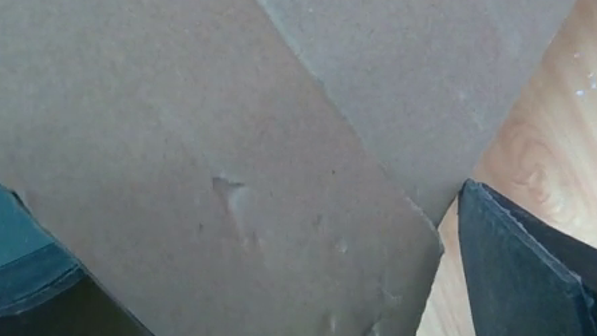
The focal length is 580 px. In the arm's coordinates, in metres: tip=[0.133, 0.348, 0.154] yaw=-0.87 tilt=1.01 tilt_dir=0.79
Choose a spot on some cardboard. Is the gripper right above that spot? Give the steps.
Cardboard: pixel (149, 79)
Spot straight below the gripper: (299, 195)
Gap right in the image ≈ -0.013 m
Gap up in the image ≈ 0.019 m
Image right, in the arm's axes = (cos(yaw), sin(yaw)) = (cos(-0.87), sin(-0.87)) = (0.645, -0.764)
Image up, in the arm's axes = (-sin(yaw), cos(yaw)) = (0.764, 0.645)
Move = gap right × image right + gap up × image up = -0.013 × (0.645, -0.764) + 0.019 × (0.764, 0.645) = (0.006, 0.022) m
Target = tip + move = (0.133, 0.348) + (0.006, 0.022) = (0.139, 0.370) m
Length of the move = √(0.006² + 0.022²) = 0.023 m
Lined up (within 0.02 m)? 0.023 ≥ 0.02, so no
